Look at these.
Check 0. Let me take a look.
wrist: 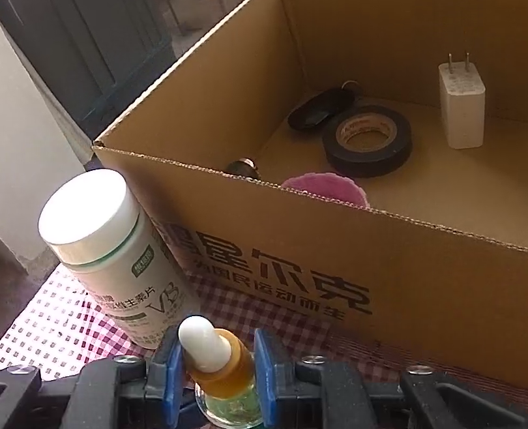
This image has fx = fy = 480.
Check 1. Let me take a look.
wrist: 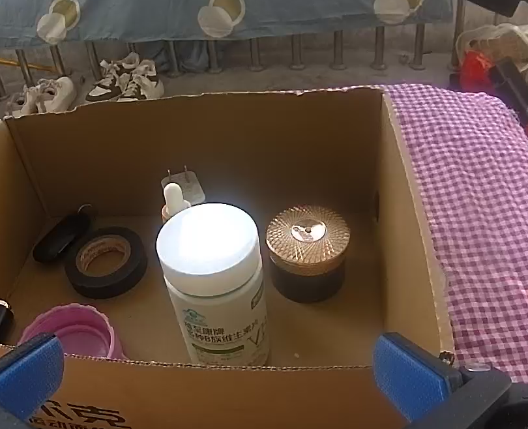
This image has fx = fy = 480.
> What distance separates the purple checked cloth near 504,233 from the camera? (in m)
0.361 m.
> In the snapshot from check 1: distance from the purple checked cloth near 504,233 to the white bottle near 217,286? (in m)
0.258 m.
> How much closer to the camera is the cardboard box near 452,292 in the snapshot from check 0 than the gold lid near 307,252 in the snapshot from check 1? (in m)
0.124 m.
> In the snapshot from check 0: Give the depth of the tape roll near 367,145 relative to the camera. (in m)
0.342 m.
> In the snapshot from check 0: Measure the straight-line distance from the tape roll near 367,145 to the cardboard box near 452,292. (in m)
0.180 m.
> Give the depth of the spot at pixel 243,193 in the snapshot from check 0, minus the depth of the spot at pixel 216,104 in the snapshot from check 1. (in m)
-0.128 m.
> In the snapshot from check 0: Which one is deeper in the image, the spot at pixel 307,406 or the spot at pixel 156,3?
The spot at pixel 156,3.
